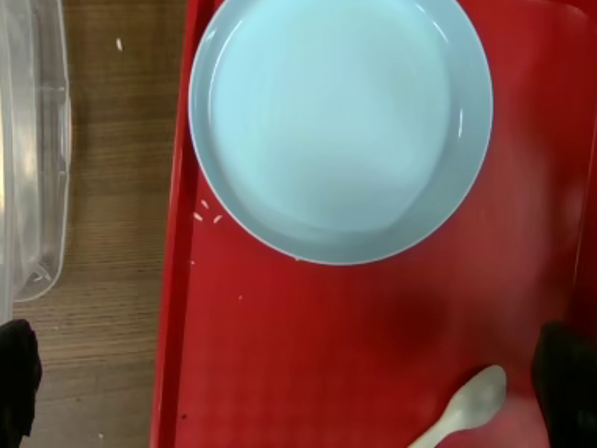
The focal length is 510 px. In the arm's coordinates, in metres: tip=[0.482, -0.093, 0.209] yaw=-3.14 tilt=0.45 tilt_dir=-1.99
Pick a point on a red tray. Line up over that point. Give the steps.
Red tray: at (206, 209)
Where the gripper would land: (217, 206)
Error right in the image ≈ -0.007 m
Error up in the image ≈ -0.002 m
Image right, in the arm's axes = (cos(yaw), sin(yaw)) = (cos(-3.14), sin(-3.14)) = (-1.000, -0.002)
Image up, in the arm's axes = (-sin(yaw), cos(yaw)) = (0.002, -1.000)
Move = error right × image right + error up × image up = -0.007 × (-1.000, -0.002) + (-0.002) × (0.002, -1.000) = (0.007, 0.002) m
New position = tip + move = (0.482, -0.093) + (0.007, 0.002) = (0.489, -0.091) m
Distance to move = √(0.007² + 0.002²) = 0.007 m
Lined up before moving (within 0.02 m)? 0.007 < 0.02, so yes
